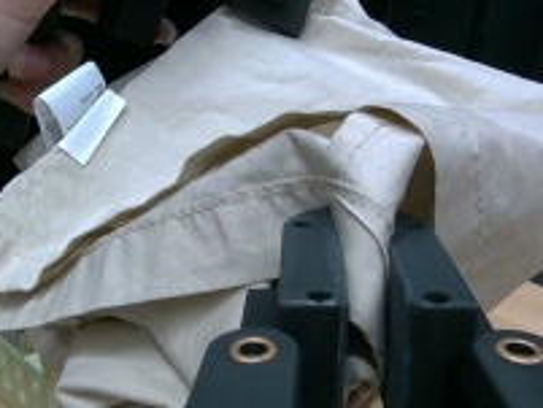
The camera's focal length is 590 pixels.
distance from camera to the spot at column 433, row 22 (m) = 1.478
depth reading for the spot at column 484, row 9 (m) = 1.540
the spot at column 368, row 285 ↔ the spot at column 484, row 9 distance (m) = 1.632
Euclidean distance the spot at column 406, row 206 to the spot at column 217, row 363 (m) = 0.062
